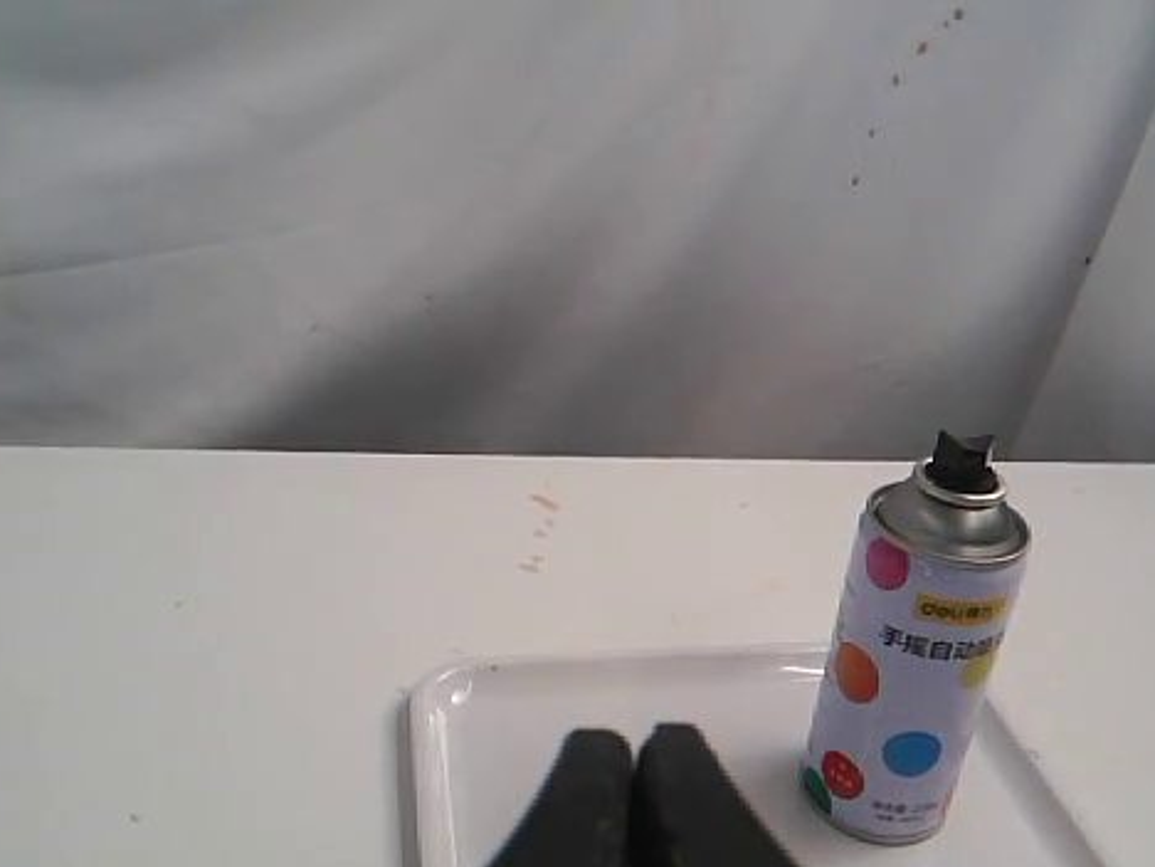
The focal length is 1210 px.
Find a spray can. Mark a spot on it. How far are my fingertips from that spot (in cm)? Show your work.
Where the fingertips would meet: pixel (643, 862), depth ≈ 12.0 cm
Spray can: pixel (936, 566), depth ≈ 42.4 cm
Forward = object depth - fingertip depth = 42.4 - 12.0 = 30.4 cm
Right of the fingertips ≈ 10.7 cm
Down from the fingertips ≈ -2.2 cm
Straight-line distance = √(forward² + right² + down²) = √(30.4² + 10.7² + (-2.2)²) = 32.3 cm
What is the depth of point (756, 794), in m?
0.503
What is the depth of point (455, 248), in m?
0.799
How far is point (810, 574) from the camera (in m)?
0.658
